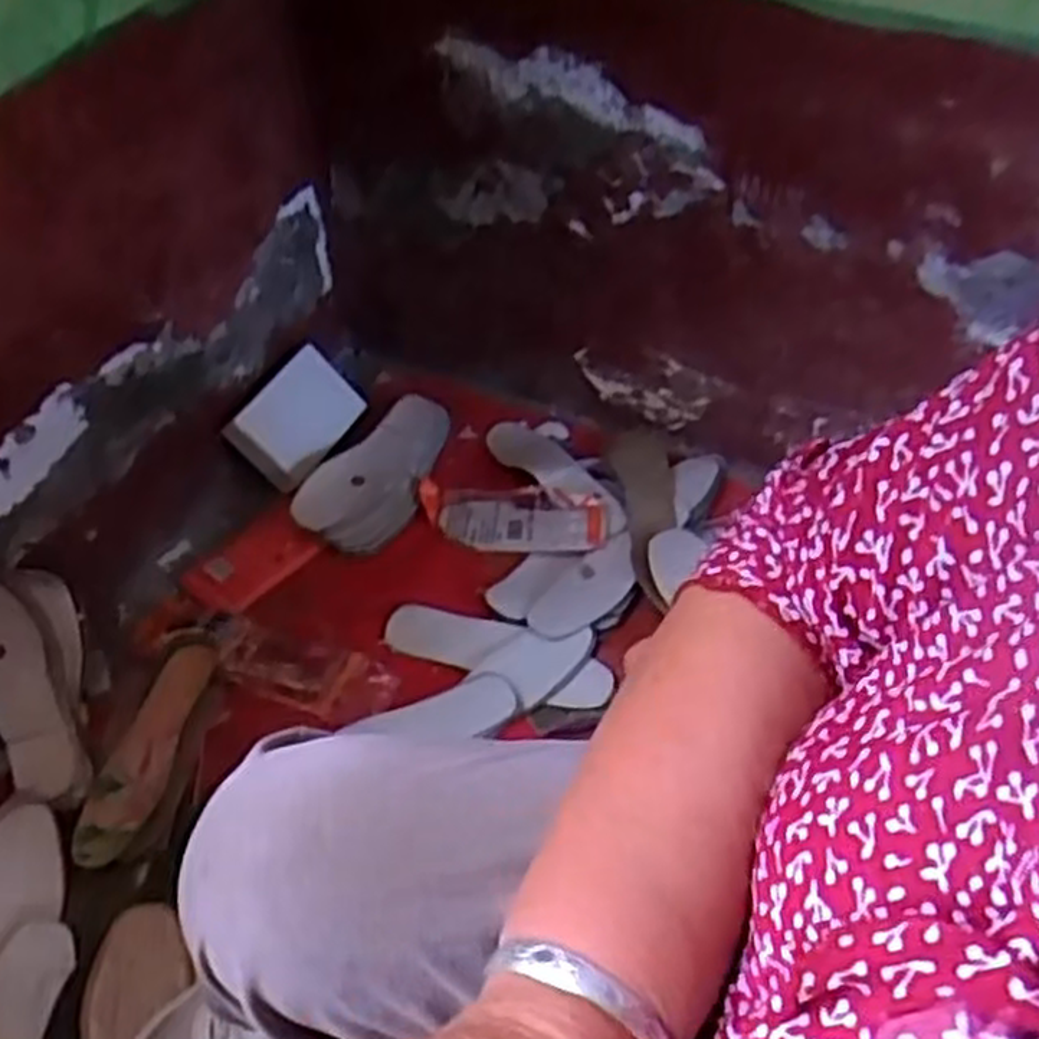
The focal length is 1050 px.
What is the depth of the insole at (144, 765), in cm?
94.8
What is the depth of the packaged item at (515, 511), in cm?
115.6
